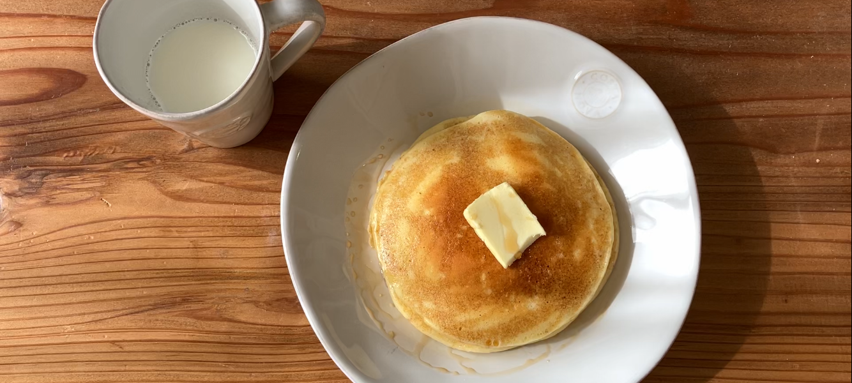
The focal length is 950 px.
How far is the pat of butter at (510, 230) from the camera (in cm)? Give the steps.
Edge pixels: (475, 199), (521, 256)
Physical size ≈ 4.3 cm
Size in the image = √((521 − 475)² + (256 − 199)²) = 73 px
Distance = focal length × physical size / size in the image = 950 × 4.3 / 73 = 56.0 cm
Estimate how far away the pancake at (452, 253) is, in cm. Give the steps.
Edge pixels: (369, 231), (617, 231)
Physical size ≈ 15.1 cm
Size in the image = 617 − 369 = 248 px
Distance = focal length × physical size / size in the image = 950 × 15.1 / 248 = 57.8 cm
